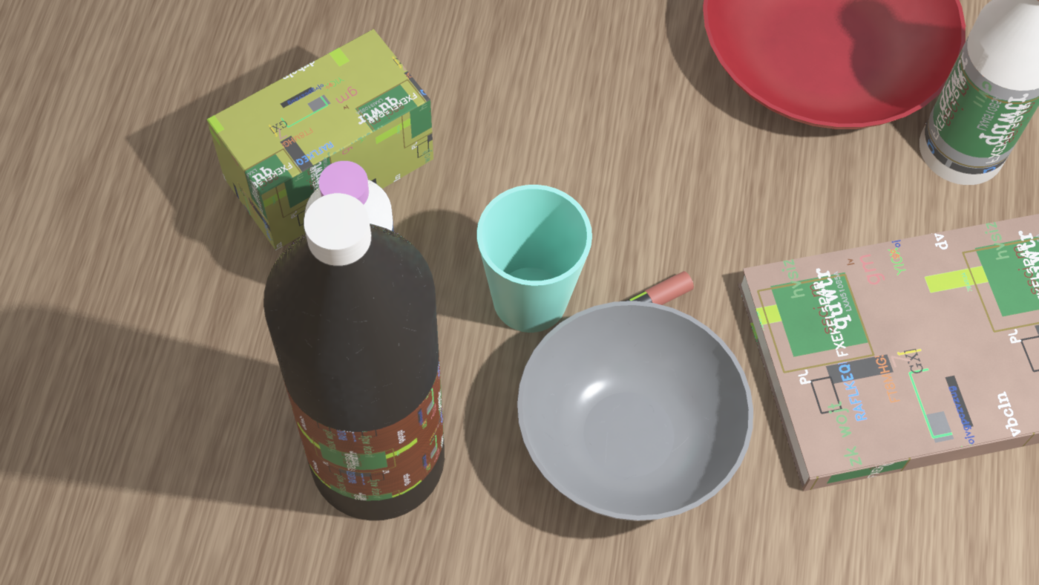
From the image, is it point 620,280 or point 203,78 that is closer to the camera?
point 620,280

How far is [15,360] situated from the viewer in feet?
3.256

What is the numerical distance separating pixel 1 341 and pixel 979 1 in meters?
0.765

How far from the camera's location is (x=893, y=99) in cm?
108.6

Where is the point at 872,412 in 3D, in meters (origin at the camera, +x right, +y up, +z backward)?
(0.230, -0.078, -0.965)

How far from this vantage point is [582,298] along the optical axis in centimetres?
102.4

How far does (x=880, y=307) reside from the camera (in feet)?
3.279

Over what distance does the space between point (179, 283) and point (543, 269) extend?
0.251 m

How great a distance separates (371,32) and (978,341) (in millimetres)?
462

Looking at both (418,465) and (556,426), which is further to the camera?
(556,426)

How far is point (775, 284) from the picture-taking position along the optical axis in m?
1.005

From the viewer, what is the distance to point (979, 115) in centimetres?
100.0

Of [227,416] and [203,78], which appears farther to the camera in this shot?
[203,78]

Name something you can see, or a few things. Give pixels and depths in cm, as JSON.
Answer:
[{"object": "battery", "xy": [666, 289], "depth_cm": 101.2}, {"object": "bowl", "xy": [838, 55], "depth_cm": 111.6}]

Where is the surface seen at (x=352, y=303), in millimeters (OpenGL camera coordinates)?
(-81, -5, -716)

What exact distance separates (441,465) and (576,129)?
0.281 meters

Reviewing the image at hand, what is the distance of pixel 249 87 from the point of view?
1095mm

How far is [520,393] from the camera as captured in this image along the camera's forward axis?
3.067ft
